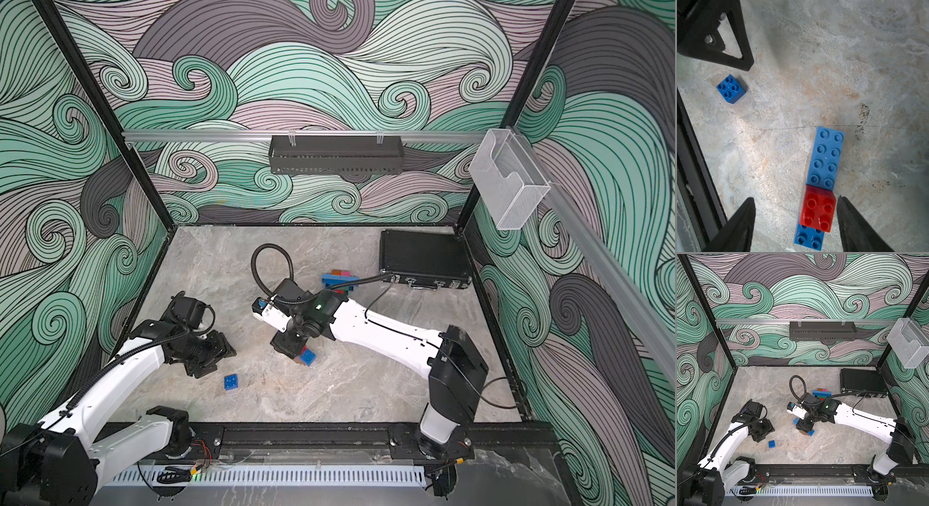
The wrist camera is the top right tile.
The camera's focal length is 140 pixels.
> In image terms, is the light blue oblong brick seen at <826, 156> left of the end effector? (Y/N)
N
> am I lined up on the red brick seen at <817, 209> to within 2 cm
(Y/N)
N
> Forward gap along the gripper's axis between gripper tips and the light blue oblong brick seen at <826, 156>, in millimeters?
66 mm
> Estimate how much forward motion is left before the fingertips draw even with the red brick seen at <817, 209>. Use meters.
0.029 m
